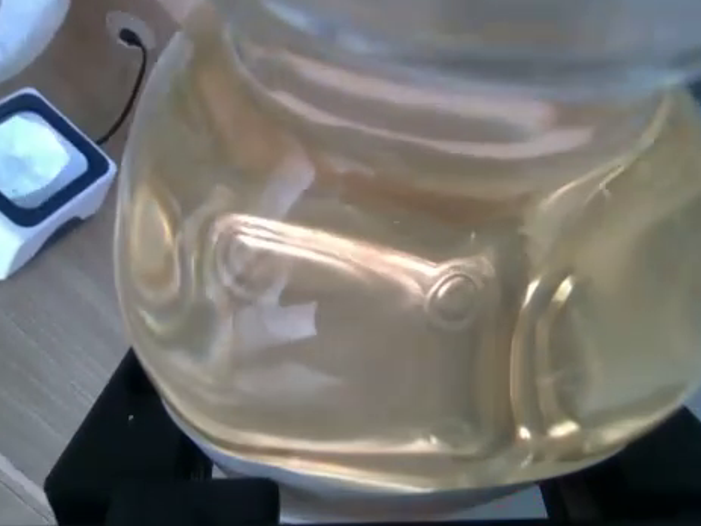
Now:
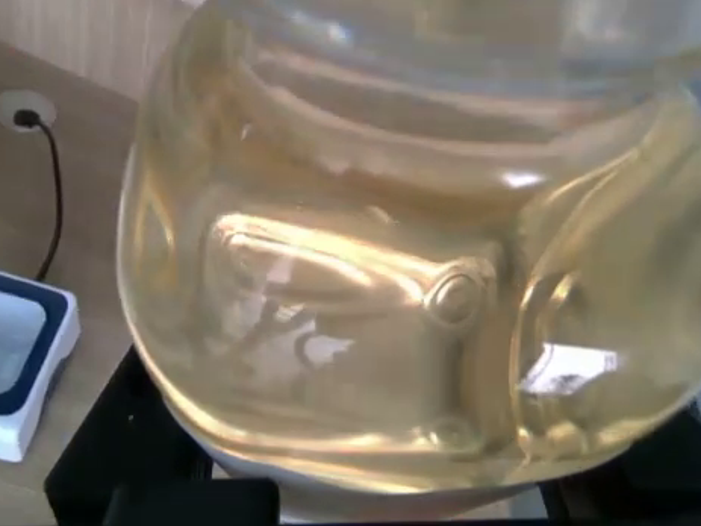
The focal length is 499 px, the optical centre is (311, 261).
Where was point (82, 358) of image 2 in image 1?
[90, 231]
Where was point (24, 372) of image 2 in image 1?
[48, 202]
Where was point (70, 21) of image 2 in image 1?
out of view
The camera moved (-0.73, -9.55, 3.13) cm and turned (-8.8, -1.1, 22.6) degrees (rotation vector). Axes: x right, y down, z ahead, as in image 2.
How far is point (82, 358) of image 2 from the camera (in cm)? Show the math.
In image 1: (90, 231)
Lens distortion: small
With the camera's turn undone = (90, 231) rotated by (8.8, 1.1, -22.6) degrees = (90, 242)
Parallax in y = 242 - 358 = -116 px
Pixels from centre = 242 - 261 = -19 px
Depth = (focal length · move down - pixels from centre · move ahead) / parallax = (499 · (-9.55) - (-19) · 3.13) / (-116) = (-4765.45 - (-59.47)) / (-116) = -4705.98 / (-116) = 40.6 cm
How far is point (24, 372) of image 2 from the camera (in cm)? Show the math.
In image 1: (48, 202)
Lens distortion: small
With the camera's turn undone = (48, 202) rotated by (8.8, 1.1, -22.6) degrees = (39, 231)
Parallax in y = 231 - 372 = -141 px
Pixels from centre = 231 - 261 = -30 px
Depth = (focal length · move down - pixels from centre · move ahead) / parallax = (499 · (-9.55) - (-30) · 3.13) / (-141) = (-4765.45 - (-93.9)) / (-141) = -4671.55 / (-141) = 33.1 cm
